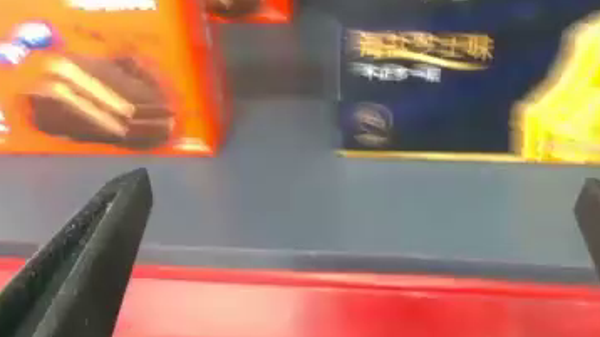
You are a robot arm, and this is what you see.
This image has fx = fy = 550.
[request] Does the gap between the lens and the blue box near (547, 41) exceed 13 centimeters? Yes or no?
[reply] Yes.
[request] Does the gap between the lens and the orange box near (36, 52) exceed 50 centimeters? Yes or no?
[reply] No.
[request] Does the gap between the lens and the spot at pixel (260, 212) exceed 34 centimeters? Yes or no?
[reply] No.
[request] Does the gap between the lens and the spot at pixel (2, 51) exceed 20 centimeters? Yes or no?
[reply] Yes.
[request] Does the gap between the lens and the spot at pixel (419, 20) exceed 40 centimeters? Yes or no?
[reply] No.
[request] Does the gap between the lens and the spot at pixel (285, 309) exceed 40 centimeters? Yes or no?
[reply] No.
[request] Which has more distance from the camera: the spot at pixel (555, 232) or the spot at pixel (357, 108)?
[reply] spot at pixel (357, 108)
